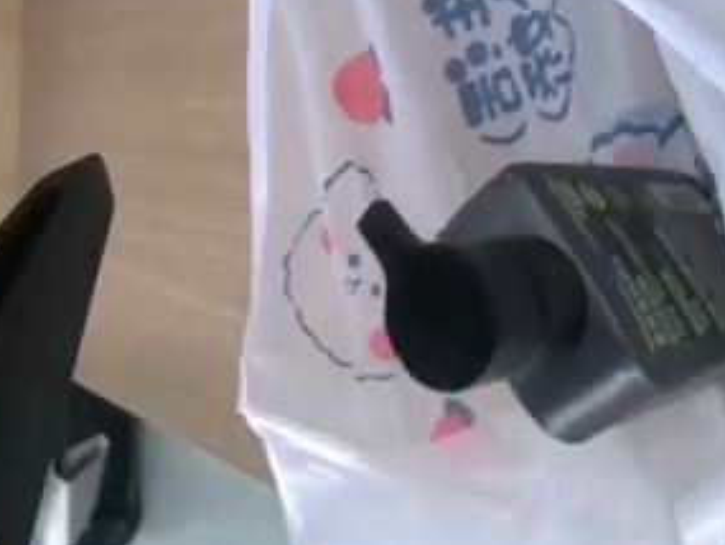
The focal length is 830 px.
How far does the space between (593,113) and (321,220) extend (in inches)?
4.06

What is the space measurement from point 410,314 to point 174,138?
1.010ft

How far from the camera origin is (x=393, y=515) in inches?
10.88

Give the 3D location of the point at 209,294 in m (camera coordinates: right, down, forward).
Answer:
(-0.080, 0.011, 0.441)

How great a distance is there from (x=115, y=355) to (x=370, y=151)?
0.28 m

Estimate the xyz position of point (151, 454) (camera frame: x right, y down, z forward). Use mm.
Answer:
(-452, 386, 1810)

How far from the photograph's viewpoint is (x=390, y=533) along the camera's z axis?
27.5 cm

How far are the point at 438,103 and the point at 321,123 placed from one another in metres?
0.04

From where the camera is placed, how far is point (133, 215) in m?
0.49

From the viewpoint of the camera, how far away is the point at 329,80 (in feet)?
0.99

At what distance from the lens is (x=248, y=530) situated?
157.9 centimetres

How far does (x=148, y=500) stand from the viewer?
1817 mm

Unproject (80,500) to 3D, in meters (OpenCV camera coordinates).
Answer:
(-0.587, 0.470, 1.759)

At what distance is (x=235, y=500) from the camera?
5.285 feet

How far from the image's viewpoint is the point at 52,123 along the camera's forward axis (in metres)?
0.57

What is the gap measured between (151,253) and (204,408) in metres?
0.10

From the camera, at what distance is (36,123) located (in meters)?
0.58

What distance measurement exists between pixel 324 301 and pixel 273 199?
0.04 meters
